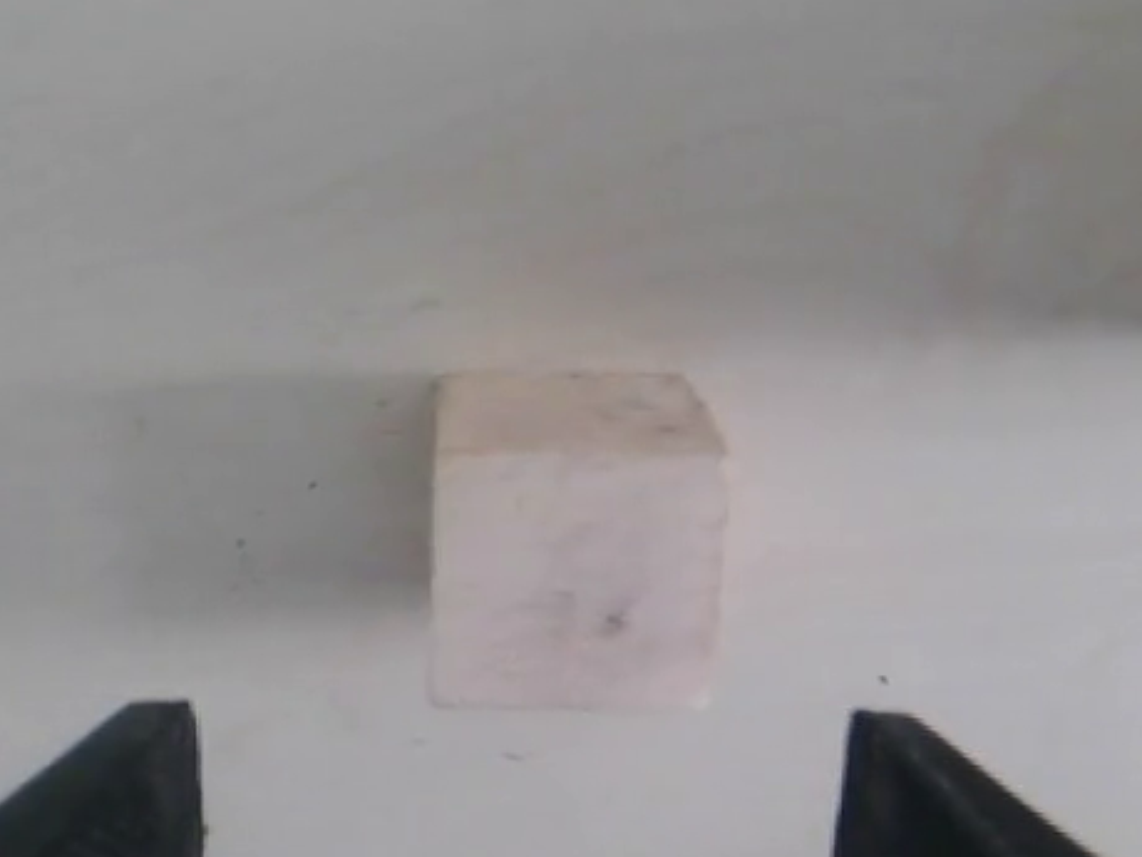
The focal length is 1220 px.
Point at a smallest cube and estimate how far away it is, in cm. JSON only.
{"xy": [579, 503], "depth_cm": 16.2}
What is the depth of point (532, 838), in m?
0.227
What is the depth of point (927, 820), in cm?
9.8
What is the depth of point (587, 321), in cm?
19.4
